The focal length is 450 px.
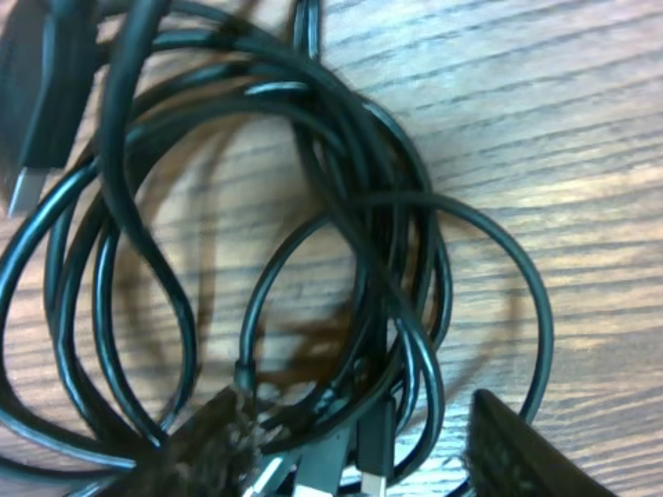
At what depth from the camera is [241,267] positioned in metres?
0.147

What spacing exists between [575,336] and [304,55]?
0.120 metres

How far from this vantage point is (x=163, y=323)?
0.153 meters

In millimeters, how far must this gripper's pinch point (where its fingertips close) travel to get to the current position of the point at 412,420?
65

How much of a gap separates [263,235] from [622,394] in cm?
13.1

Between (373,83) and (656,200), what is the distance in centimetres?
9.5

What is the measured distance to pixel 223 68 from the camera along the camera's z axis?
0.126m

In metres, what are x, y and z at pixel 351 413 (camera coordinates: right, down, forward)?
(0.006, 0.049, 0.132)

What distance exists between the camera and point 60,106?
0.080 m

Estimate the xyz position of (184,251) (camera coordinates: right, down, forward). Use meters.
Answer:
(-0.047, 0.001, 0.148)

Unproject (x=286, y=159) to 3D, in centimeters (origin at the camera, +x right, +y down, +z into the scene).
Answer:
(-1.3, -2.7, 13.9)

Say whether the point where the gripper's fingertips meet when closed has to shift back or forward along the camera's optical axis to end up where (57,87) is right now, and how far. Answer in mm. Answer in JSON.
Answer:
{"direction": "back", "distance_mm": 17}

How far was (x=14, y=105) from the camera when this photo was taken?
82 millimetres

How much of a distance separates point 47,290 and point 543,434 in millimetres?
164

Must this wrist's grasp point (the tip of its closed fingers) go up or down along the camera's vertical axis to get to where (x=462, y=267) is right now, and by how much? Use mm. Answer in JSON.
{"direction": "up", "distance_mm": 28}

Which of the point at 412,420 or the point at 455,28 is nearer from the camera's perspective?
the point at 455,28

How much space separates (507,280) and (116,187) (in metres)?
0.112

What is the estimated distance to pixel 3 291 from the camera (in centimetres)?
11.5

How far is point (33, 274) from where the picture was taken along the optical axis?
0.154 m

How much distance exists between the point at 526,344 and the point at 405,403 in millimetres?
45

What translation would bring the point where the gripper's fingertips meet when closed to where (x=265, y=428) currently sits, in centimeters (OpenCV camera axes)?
(-2.7, 2.0, 4.3)

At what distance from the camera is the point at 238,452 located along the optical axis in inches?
3.14

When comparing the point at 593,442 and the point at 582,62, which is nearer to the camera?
the point at 582,62

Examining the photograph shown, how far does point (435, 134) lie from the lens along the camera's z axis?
0.133 meters

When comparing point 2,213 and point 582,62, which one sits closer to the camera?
point 582,62
